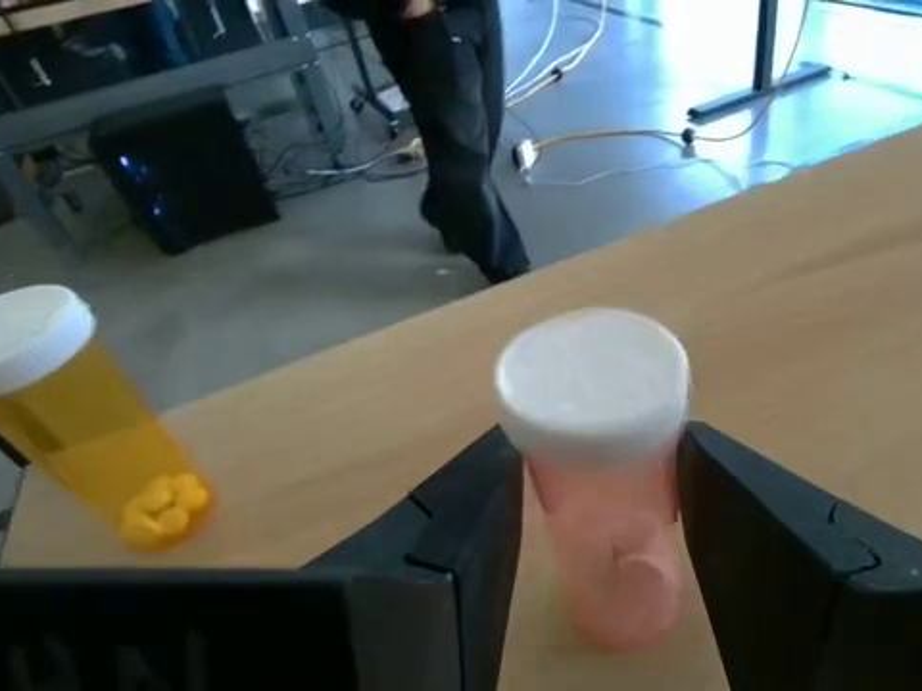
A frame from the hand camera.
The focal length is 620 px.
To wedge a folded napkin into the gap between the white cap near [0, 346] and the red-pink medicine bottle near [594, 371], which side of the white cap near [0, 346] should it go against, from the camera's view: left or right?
right
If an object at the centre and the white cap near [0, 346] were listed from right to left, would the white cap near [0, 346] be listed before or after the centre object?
after
